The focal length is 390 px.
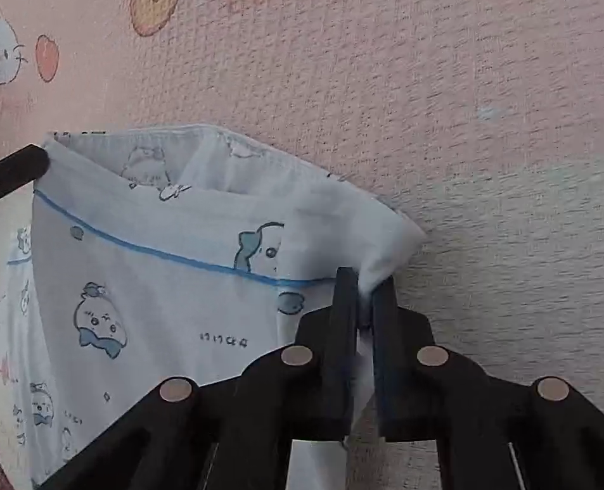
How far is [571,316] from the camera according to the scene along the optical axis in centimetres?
8.9

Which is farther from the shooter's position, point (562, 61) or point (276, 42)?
point (276, 42)

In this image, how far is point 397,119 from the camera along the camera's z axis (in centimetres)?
13.5

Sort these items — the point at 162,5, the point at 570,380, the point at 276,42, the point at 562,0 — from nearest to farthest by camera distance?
the point at 570,380 → the point at 562,0 → the point at 276,42 → the point at 162,5

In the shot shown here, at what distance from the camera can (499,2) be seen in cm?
12.0

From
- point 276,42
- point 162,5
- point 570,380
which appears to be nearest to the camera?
point 570,380

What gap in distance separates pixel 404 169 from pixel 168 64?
184 millimetres

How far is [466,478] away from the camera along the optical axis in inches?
1.82

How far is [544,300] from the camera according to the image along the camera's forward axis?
9.5 cm

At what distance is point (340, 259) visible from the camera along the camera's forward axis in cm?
11.8

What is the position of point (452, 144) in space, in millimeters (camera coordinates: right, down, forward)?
(51, -34, 122)

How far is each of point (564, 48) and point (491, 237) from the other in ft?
0.258

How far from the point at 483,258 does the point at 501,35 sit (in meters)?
0.088

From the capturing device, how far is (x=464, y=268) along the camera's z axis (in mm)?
110

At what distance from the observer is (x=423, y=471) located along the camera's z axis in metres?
0.100

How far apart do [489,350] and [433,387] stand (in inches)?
1.66

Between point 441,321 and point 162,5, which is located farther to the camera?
point 162,5

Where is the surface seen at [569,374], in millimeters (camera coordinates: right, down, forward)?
(71, 40, 85)

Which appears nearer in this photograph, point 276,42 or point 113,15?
point 276,42

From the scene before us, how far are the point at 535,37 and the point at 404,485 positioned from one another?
165 mm

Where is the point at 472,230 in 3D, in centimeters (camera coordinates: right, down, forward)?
(5.2, -0.3, 11.1)

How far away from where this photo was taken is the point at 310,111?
0.158 meters

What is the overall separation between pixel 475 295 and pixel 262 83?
139 millimetres
